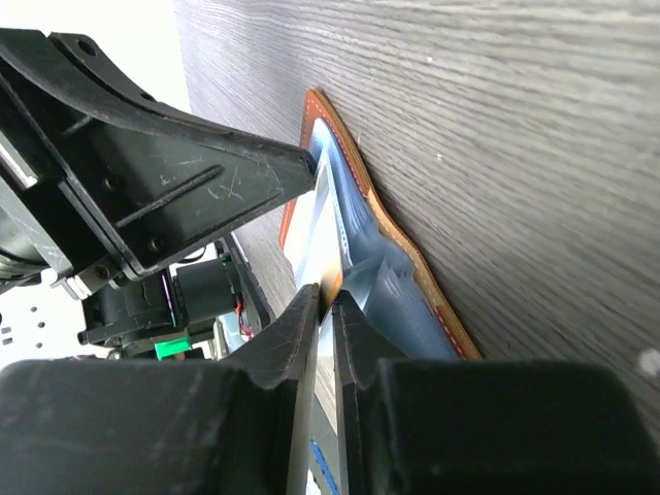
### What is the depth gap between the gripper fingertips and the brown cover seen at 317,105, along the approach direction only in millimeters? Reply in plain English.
It's 61mm.

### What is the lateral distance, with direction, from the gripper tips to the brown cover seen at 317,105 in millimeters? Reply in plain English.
Roughly 3mm left for the brown cover seen at 317,105.

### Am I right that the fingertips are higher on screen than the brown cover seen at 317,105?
No.

